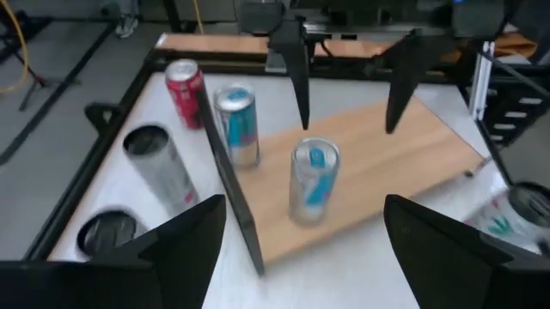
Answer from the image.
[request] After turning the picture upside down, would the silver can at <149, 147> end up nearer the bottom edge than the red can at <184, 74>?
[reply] No.
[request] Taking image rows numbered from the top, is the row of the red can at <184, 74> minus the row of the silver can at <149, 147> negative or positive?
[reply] Negative.
